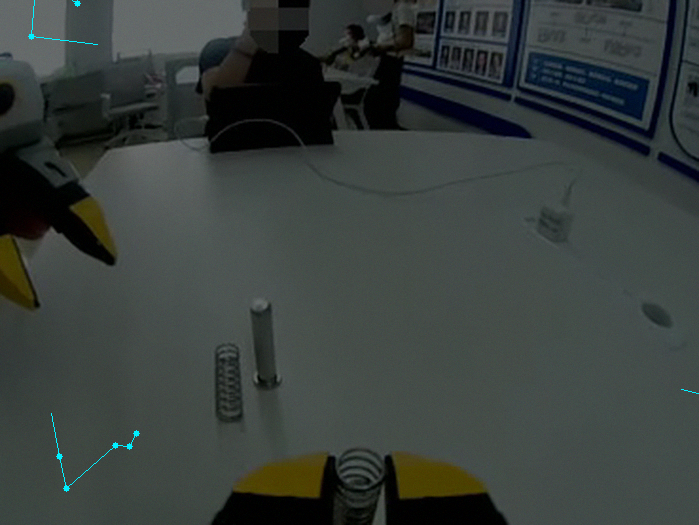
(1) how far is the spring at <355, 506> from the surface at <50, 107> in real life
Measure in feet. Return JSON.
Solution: {"result_ft": 16.6}
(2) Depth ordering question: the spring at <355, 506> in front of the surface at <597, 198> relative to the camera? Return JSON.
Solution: {"result": true}
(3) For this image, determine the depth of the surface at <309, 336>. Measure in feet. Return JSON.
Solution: {"result_ft": 0.9}
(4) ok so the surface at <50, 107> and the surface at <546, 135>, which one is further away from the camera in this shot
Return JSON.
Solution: {"result": "surface at <50, 107>"}
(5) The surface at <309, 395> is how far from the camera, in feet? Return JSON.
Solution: {"result_ft": 0.7}
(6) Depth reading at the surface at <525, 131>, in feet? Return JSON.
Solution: {"result_ft": 8.5}
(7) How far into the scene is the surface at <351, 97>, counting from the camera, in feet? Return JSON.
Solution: {"result_ft": 7.3}
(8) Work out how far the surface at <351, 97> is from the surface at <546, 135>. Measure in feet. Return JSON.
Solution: {"result_ft": 4.5}
